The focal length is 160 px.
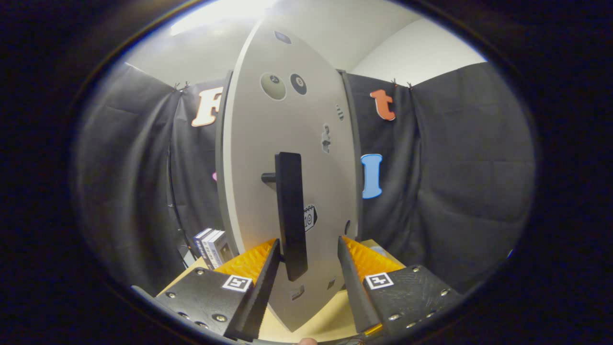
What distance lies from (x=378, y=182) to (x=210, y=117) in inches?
49.49

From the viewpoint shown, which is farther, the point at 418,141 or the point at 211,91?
the point at 418,141

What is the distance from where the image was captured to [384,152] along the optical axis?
1.06 meters

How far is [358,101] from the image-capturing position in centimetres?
97.8

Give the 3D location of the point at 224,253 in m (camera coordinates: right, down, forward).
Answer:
(-0.400, 0.400, 0.573)

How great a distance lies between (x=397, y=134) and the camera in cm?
105.7

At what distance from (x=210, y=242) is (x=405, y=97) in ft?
5.90

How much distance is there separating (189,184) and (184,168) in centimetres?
12.8

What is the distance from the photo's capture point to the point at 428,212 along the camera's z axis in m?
0.97

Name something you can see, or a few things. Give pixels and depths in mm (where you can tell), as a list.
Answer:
- small box (210, 247): 508 mm
- bench (306, 321)
- cabinet door (287, 182)

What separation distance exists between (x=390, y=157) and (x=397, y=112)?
1.471 feet

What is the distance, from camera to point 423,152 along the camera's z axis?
1.05 metres

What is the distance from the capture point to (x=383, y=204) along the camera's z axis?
1090 mm

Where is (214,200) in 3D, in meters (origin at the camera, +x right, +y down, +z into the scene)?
(-0.583, 0.149, 0.822)

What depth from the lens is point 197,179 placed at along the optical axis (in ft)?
2.61

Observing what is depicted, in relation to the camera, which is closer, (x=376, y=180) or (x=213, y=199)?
(x=213, y=199)

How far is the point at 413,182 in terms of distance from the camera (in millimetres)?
1087

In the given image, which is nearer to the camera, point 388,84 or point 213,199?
point 213,199
